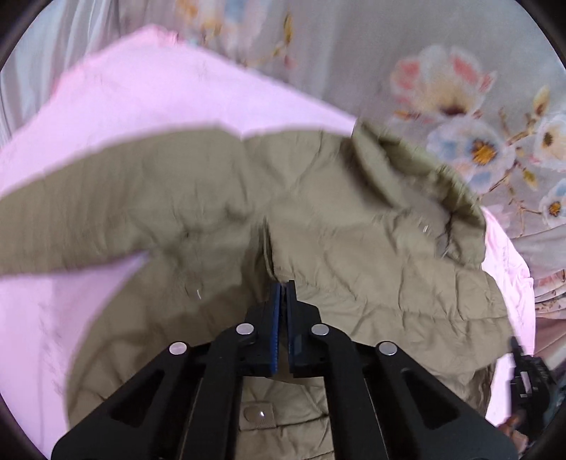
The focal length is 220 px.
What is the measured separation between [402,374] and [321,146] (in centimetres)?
26.7

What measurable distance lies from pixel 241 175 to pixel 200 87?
0.632 feet

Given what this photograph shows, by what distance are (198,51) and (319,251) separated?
1.577ft

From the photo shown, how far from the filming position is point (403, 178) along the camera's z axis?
289mm

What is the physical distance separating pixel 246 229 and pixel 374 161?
0.17 m

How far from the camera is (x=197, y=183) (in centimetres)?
17.7

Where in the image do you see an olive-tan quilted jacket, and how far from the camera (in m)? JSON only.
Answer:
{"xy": [354, 241], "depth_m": 0.209}

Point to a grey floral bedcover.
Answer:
(460,105)

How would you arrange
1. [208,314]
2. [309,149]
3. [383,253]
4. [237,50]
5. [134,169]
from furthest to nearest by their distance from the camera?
[237,50] > [309,149] > [383,253] > [134,169] > [208,314]

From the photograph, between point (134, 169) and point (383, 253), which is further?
point (383, 253)

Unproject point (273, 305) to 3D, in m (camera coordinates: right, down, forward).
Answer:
(-0.005, 0.035, 0.094)

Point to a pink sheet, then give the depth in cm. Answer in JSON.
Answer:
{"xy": [124, 102], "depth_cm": 19.1}

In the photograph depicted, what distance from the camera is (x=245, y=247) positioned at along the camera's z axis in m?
0.17

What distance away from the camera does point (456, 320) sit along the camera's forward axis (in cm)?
18.4

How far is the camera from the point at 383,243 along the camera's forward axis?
219 millimetres

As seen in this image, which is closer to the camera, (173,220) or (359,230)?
(173,220)

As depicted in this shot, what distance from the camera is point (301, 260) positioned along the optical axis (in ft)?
0.57

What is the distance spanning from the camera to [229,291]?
0.498ft

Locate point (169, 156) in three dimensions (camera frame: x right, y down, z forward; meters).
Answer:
(-0.108, -0.069, 0.178)

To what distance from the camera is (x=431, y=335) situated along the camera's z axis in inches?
6.58
